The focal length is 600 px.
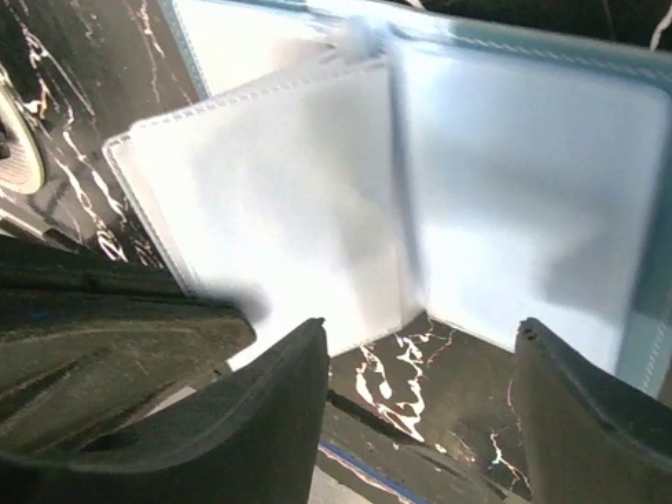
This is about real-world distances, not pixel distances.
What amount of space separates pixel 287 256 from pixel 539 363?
71mm

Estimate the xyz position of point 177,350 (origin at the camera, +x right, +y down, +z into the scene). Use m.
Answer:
(-0.038, 0.024, 0.152)

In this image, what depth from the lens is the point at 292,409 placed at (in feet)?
0.349

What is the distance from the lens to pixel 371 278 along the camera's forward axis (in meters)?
0.172

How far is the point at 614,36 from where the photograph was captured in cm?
10.5

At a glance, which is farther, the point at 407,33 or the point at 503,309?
the point at 503,309

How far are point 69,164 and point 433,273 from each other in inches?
9.53

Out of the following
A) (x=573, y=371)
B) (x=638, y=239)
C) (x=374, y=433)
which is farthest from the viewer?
(x=374, y=433)

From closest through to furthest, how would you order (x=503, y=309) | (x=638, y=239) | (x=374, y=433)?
(x=638, y=239)
(x=503, y=309)
(x=374, y=433)

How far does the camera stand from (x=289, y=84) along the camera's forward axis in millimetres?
131

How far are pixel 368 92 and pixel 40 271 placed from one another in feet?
0.272

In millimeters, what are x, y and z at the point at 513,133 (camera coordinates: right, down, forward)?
(40, -27, 130)

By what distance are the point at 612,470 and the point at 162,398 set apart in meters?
0.124

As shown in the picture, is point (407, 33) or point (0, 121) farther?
point (0, 121)

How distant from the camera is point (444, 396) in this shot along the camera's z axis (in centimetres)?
25.1

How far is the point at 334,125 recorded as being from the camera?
0.141 metres

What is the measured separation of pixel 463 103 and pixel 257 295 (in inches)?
2.82

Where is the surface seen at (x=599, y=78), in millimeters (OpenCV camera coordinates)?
(51, -34, 109)

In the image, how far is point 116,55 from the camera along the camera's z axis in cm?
23.1

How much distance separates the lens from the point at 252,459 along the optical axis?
0.085 metres

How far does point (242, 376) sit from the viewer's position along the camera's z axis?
105 mm

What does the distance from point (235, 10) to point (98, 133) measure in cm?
14.7
